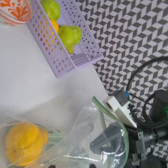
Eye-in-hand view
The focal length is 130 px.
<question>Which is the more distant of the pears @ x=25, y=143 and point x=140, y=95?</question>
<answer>point x=140, y=95</answer>
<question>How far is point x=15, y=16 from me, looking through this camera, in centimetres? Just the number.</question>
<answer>32.9</answer>
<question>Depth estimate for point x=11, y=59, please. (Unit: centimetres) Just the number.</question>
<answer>29.7</answer>
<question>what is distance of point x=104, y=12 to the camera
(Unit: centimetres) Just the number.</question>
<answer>63.2</answer>
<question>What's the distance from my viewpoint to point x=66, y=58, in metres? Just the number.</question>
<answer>0.364</answer>
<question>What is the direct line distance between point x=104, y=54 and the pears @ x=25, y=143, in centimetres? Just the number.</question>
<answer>56.8</answer>
